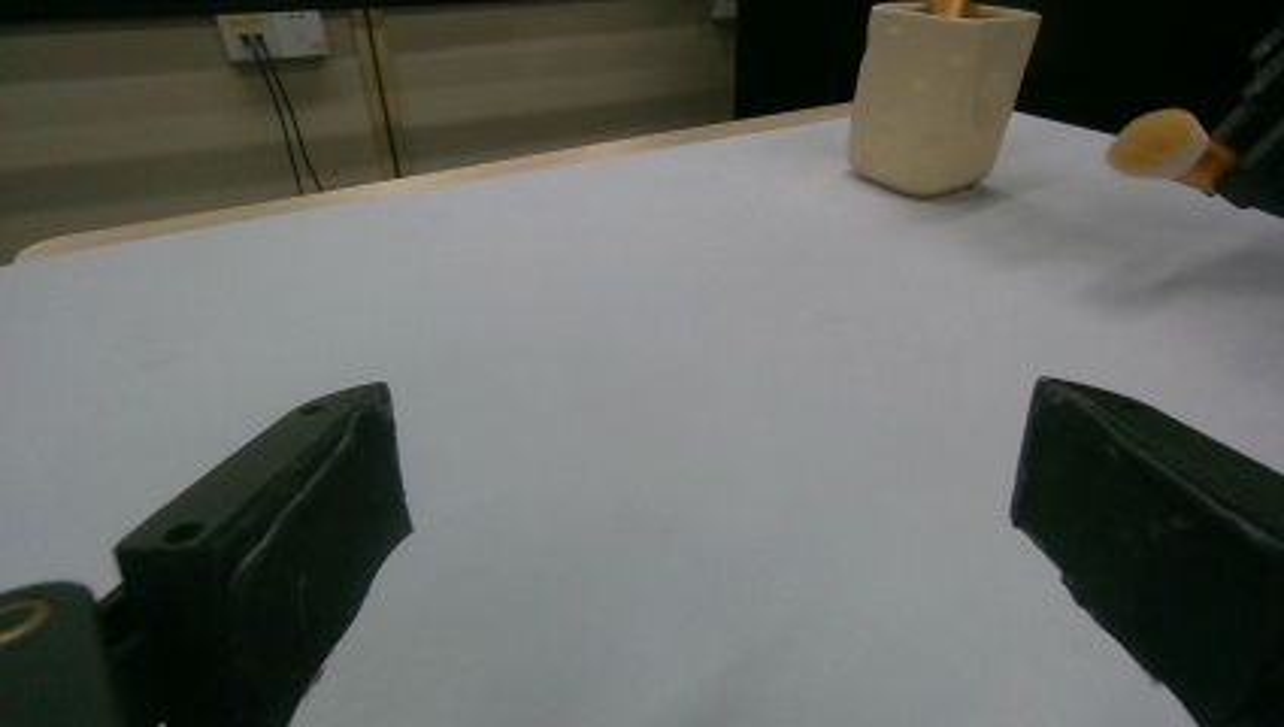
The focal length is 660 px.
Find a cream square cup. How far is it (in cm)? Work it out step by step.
Location: (943, 68)
Edges: (857, 81), (1009, 111)
Size in the image = √((1009 - 857)² + (111 - 81)²) = 155 px
Real size ≈ 9.7 cm
Distance from the camera = focal length · real size / size in the image = 660 · 9.7 / 155 = 41.3 cm
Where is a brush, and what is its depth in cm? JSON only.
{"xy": [1164, 146], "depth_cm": 29.1}
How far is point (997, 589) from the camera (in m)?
0.186
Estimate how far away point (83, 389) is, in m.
0.257
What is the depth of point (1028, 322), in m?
0.309
